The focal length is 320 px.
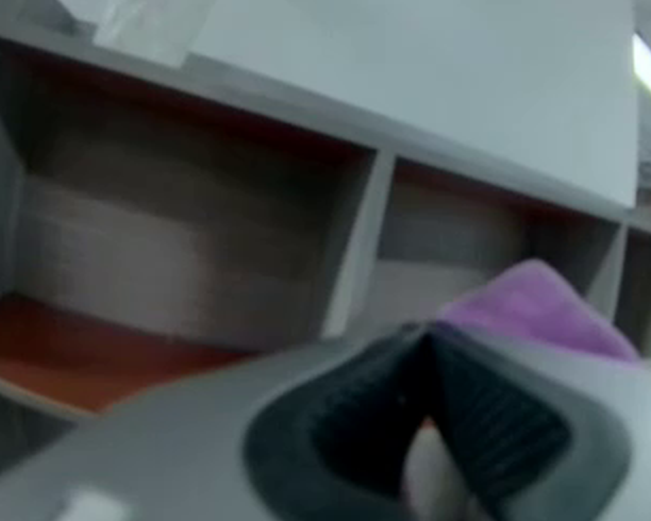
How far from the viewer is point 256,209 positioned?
1.043ft

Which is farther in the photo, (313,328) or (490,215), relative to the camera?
(490,215)

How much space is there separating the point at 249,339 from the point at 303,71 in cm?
27.8

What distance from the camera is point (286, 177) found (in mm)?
317

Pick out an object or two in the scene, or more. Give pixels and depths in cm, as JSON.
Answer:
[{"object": "cloth", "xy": [530, 309], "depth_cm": 15.7}]

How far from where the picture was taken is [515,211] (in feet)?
1.255

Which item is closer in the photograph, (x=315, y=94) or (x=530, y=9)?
(x=315, y=94)

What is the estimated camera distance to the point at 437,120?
1.120 ft

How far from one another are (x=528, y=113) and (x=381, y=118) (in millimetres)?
246

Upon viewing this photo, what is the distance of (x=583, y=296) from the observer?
0.318m

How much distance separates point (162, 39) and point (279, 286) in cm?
23.6

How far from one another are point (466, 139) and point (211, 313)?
350mm

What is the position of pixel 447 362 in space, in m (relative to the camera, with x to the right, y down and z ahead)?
(0.038, 0.035, 0.102)

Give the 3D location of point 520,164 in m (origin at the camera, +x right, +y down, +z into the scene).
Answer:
(0.272, -0.126, 0.380)

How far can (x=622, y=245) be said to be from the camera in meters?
0.271

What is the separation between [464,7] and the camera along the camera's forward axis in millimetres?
316

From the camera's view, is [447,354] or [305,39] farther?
[305,39]

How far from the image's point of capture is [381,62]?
0.314 meters
